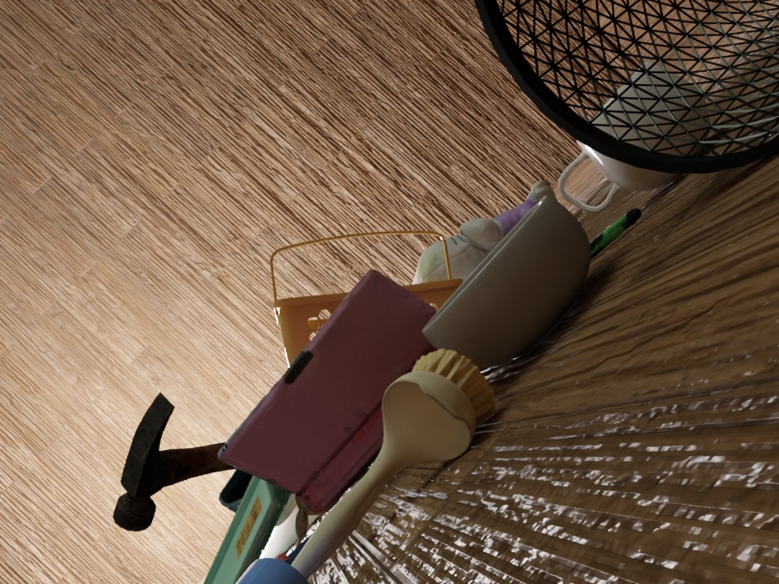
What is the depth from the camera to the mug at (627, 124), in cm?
60.4
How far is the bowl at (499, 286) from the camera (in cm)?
55.2
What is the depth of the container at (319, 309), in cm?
80.2
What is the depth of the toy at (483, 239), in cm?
98.8
